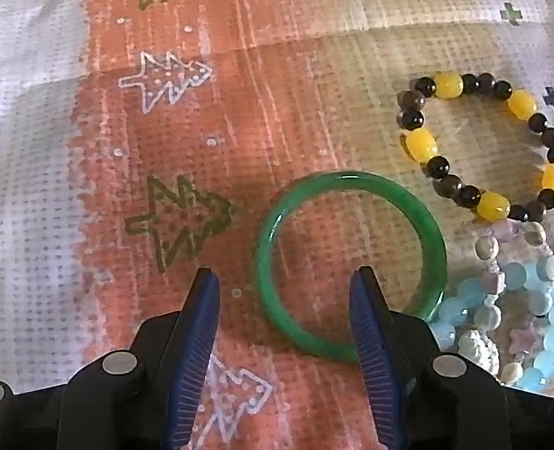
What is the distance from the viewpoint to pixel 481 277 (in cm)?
16.0

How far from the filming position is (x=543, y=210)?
167 mm

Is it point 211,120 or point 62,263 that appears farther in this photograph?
point 211,120

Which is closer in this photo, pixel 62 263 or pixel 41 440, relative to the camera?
pixel 41 440

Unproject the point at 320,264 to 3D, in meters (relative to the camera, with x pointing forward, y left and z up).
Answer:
(0.165, -0.016, -0.015)

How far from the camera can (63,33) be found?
0.196 meters

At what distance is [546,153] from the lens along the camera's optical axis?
181 mm

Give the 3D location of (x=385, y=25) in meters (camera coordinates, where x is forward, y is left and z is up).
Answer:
(0.200, -0.054, 0.097)

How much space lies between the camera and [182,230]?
6.55 inches

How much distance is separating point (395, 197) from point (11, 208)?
0.516ft

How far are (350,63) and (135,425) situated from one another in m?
0.175

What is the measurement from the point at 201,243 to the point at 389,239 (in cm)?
7.1

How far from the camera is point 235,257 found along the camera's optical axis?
164 millimetres

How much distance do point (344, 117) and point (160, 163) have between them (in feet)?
0.260

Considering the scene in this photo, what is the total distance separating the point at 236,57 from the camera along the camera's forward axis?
19.4cm

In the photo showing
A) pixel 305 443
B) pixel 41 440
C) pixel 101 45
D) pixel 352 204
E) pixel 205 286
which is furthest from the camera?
pixel 101 45

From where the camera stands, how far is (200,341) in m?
0.098

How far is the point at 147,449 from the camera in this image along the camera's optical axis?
6.5 centimetres

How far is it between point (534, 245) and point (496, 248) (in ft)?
0.067

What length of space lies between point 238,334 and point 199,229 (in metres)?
0.042

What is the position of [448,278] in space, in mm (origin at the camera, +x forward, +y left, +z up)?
(164, -66, -22)

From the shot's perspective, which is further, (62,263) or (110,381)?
(62,263)

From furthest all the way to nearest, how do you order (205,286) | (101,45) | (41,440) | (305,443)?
1. (101,45)
2. (305,443)
3. (205,286)
4. (41,440)
